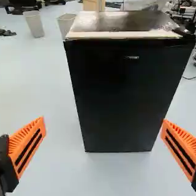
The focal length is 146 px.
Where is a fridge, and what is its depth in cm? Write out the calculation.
Pixel: (120, 97)
Edge pixels: (71, 81), (179, 81)
Span in pixels = 179 - 71 = 108 px
Real span ≈ 46.6 cm
Depth = focal length * real span / span in pixels = 146 * 46.6 / 108 = 63.0 cm
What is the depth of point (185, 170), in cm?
13.1
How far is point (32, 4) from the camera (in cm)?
402.8
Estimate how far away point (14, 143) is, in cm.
13.1
